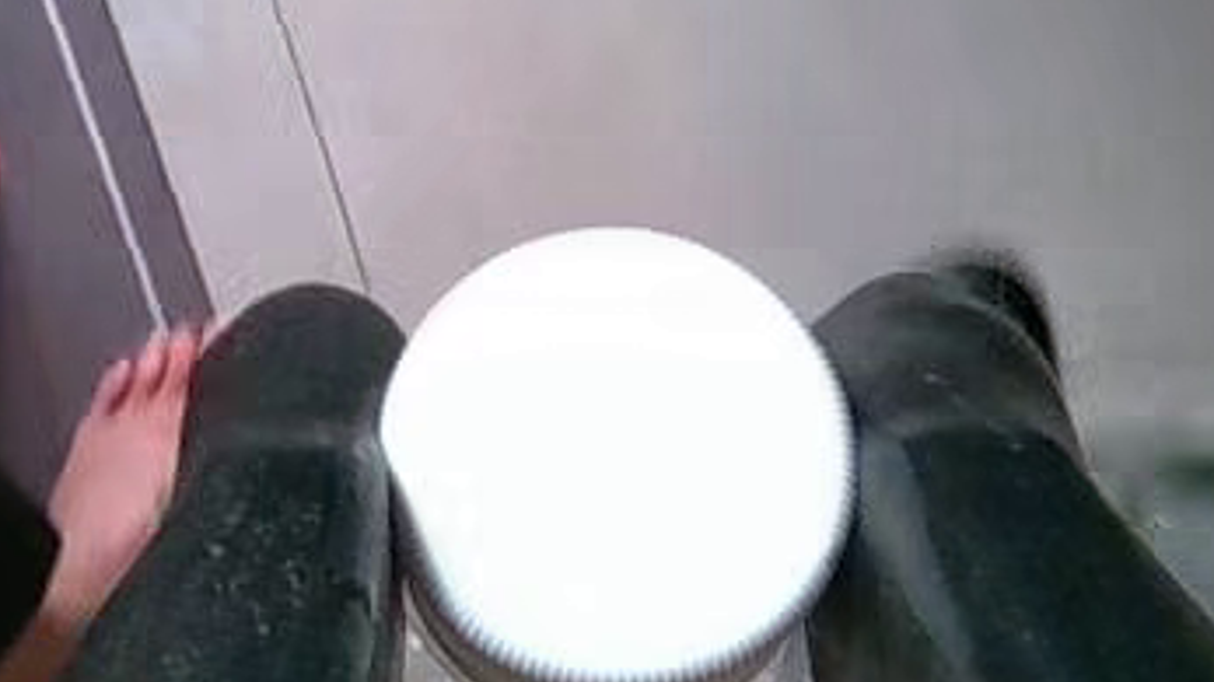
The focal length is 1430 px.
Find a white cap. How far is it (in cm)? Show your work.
Position in the image: (617, 442)
Edges: (405, 517), (848, 429)
Size in pixels = √((848 − 405)² + (517 − 429)²) = 452 px
Physical size ≈ 2.6 cm
Depth = focal length × physical size / size in pixels = 1430 × 2.6 / 452 = 8.2 cm
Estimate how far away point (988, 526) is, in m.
0.072
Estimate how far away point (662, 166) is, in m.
0.644
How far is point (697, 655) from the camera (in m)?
0.076
